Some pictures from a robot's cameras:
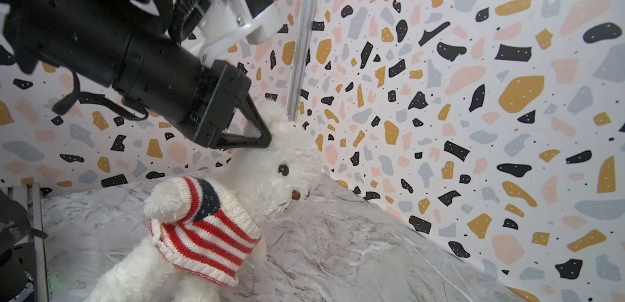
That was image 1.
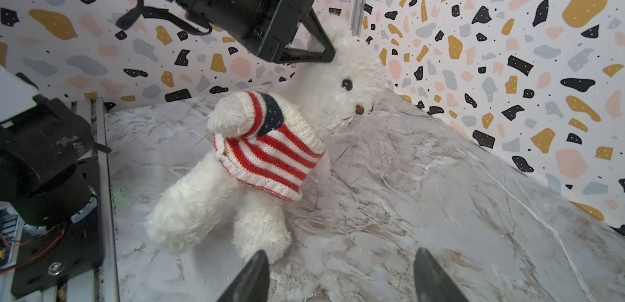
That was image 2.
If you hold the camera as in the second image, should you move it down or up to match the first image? Up.
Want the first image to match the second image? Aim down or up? Down.
